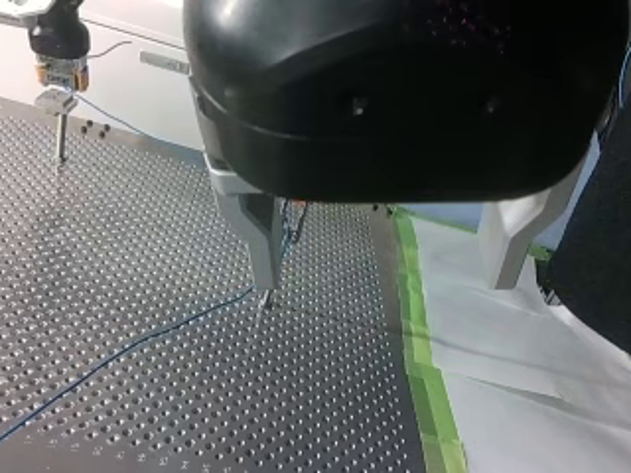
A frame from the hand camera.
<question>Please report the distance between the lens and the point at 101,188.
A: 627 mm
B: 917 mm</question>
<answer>B: 917 mm</answer>
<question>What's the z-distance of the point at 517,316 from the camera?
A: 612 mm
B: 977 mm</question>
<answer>B: 977 mm</answer>
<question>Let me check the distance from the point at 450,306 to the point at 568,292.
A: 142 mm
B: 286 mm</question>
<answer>B: 286 mm</answer>
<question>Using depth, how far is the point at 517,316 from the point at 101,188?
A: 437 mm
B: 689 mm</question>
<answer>B: 689 mm</answer>
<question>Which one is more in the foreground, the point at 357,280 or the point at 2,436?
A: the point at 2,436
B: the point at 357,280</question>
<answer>A: the point at 2,436</answer>
